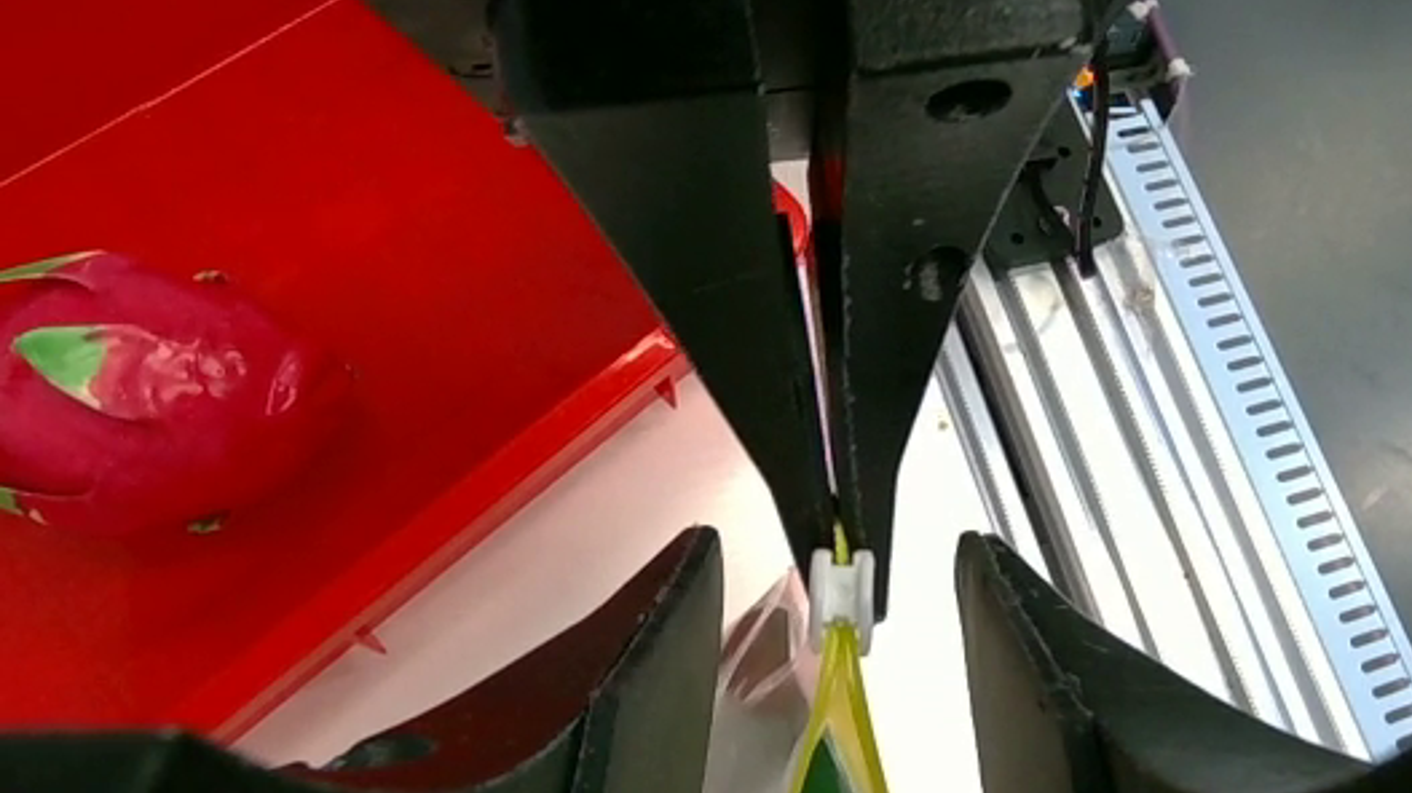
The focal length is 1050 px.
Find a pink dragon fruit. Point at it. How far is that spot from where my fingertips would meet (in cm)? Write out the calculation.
Where the fingertips would meet: at (848, 563), depth ≈ 14.9 cm
Pink dragon fruit: at (156, 397), depth ≈ 32.8 cm
Forward = object depth - fingertip depth = 32.8 - 14.9 = 17.9 cm
Right of the fingertips ≈ -22.2 cm
Down from the fingertips ≈ -2.9 cm
Straight-line distance = √(forward² + right² + down²) = √(17.9² + (-22.2)² + (-2.9)²) = 28.7 cm
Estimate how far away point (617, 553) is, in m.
0.418
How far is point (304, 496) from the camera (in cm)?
40.7
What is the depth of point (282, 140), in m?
0.460
